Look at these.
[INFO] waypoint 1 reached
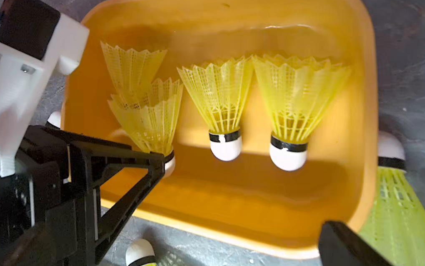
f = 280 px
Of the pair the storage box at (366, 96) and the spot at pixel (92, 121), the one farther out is the spot at pixel (92, 121).
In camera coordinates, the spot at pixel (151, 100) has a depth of 26.3 centimeters.
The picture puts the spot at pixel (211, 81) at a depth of 21.2 centimeters.
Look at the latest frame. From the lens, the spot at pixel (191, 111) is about 27.2 centimeters away.
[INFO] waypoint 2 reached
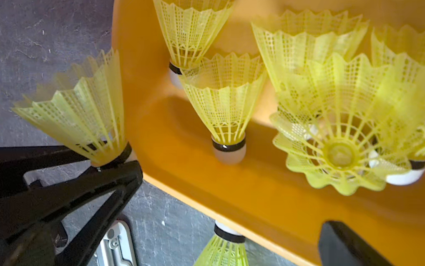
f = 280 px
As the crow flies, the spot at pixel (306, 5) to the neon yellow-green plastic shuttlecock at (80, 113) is 16.2 centimeters.
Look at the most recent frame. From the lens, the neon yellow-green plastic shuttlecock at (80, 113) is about 15.4 centimeters away.
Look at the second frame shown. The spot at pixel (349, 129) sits 17.3 centimeters from the camera.
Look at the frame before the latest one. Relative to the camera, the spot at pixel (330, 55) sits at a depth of 22.2 centimeters.
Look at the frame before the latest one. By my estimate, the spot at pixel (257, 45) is 24.4 centimeters from the camera.
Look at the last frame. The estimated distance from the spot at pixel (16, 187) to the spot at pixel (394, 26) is 24.4 centimeters.
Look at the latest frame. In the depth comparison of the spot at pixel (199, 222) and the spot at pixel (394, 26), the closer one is the spot at pixel (394, 26).
